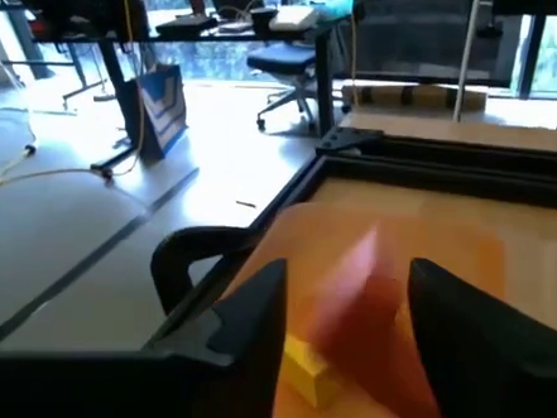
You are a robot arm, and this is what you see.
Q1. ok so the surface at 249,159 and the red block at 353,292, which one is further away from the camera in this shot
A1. The surface at 249,159.

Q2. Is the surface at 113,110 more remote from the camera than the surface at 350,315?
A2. yep

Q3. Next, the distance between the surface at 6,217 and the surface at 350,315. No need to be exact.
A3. It comes to 2.4 metres.

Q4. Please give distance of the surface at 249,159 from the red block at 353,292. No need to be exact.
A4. Roughly 2.3 metres in a straight line.

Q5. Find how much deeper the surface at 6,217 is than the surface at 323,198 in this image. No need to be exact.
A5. 1.8 metres, approximately.

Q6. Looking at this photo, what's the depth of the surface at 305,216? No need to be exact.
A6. The camera is 0.3 metres from the surface at 305,216.

